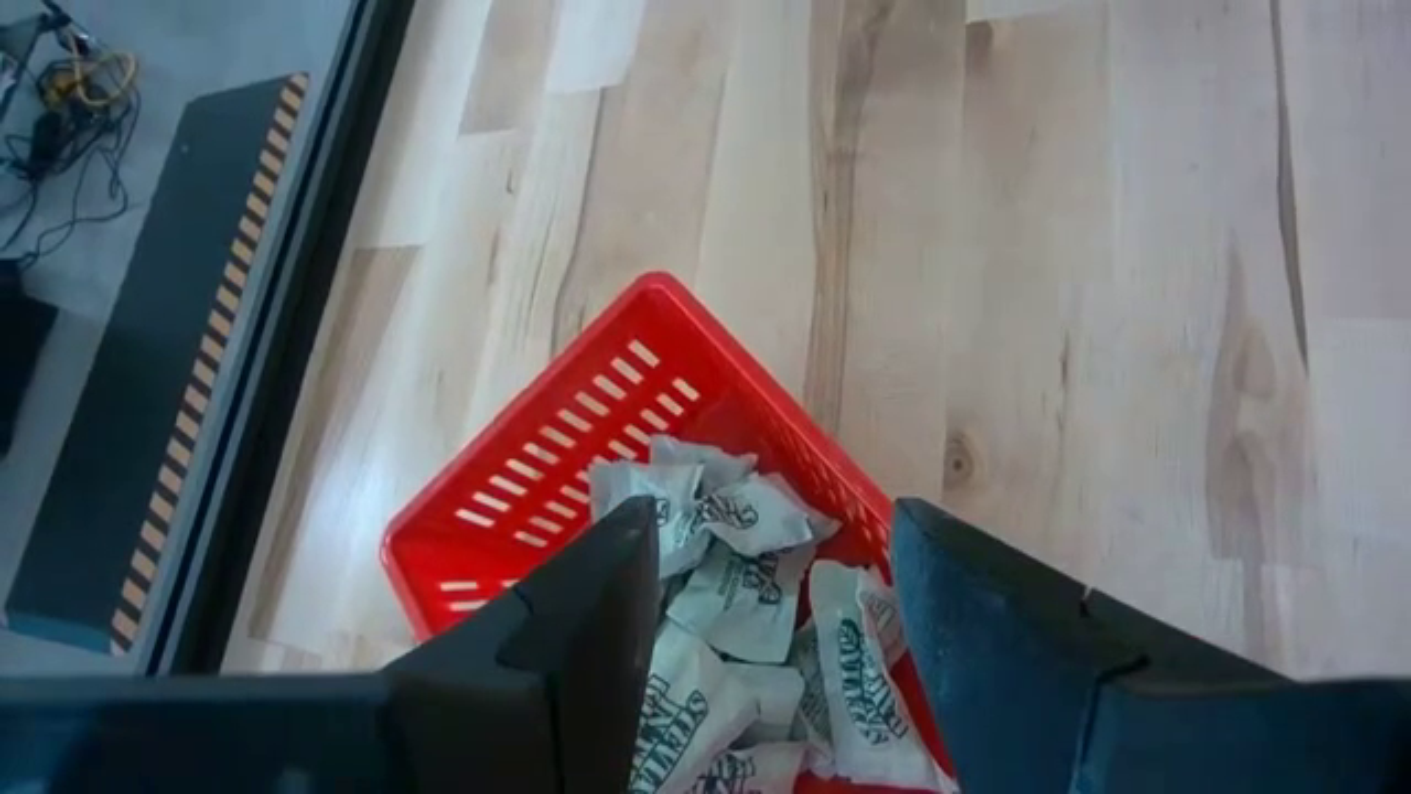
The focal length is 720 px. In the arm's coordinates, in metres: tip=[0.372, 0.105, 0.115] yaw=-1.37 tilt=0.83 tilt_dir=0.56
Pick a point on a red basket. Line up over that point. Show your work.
Red basket: at (653, 373)
Going straight down, the gripper lands at: (869, 598)
Offset right in the picture ≈ -0.056 m
Offset up in the picture ≈ 0.067 m
Picture right, in the arm's axes = (cos(yaw), sin(yaw)) = (cos(-1.37), sin(-1.37)) = (0.199, -0.980)
Picture up, in the arm's axes = (-sin(yaw), cos(yaw)) = (0.980, 0.199)
Move = offset right * picture right + offset up * picture up = -0.056 * (0.199, -0.980) + 0.067 * (0.980, 0.199) = (0.055, 0.068) m
Target = tip + move = (0.372, 0.105) + (0.055, 0.068) = (0.427, 0.173) m
Distance to move = sqrt(0.055^2 + 0.068^2) = 0.087 m
Lined up before moving (within 0.02 m)? 0.087 >= 0.02, so no
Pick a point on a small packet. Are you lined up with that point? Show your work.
Small packet: at (737, 603)
Going straight down, the gripper lands at: (869, 598)
Offset right in the picture ≈ -0.033 m
Offset up in the picture ≈ 0.001 m
Picture right, in the arm's axes = (cos(yaw), sin(yaw)) = (cos(-1.37), sin(-1.37)) = (0.199, -0.980)
Picture up, in the arm's axes = (-sin(yaw), cos(yaw)) = (0.980, 0.199)
Move = offset right * picture right + offset up * picture up = -0.033 * (0.199, -0.980) + 0.001 * (0.980, 0.199) = (-0.006, 0.033) m
Target = tip + move = (0.372, 0.105) + (-0.006, 0.033) = (0.366, 0.138) m
Distance to move = sqrt((-0.006)^2 + 0.033^2) = 0.034 m
Lined up (within 0.02 m)? 0.034 >= 0.02, so no
